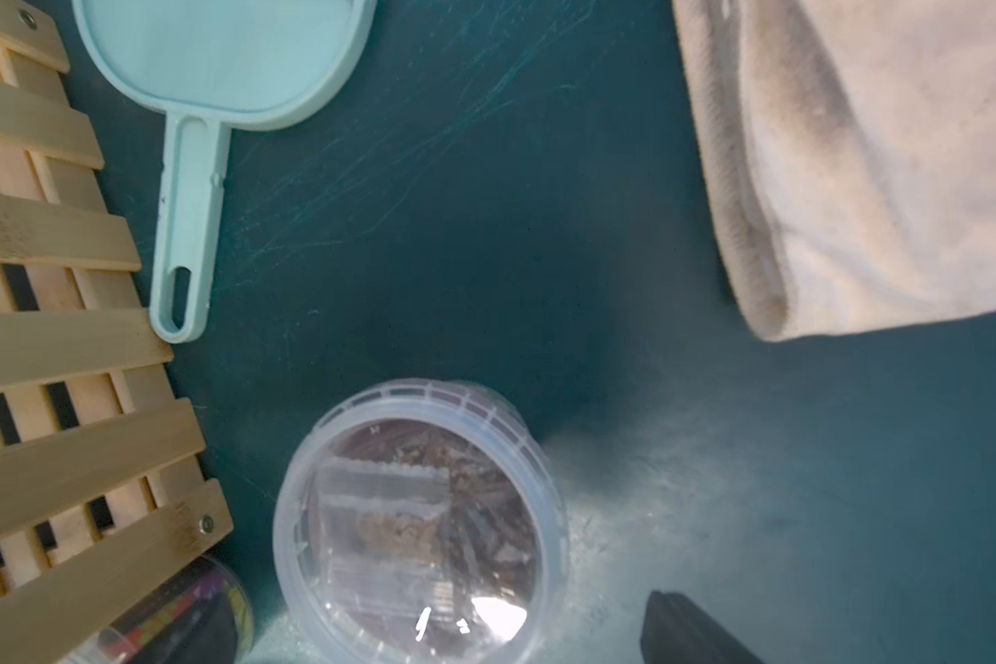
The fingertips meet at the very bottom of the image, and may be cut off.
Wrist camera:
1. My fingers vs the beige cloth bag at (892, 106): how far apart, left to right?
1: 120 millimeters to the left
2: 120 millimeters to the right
2
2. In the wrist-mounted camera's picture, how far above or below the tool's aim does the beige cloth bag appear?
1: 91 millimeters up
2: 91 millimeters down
1
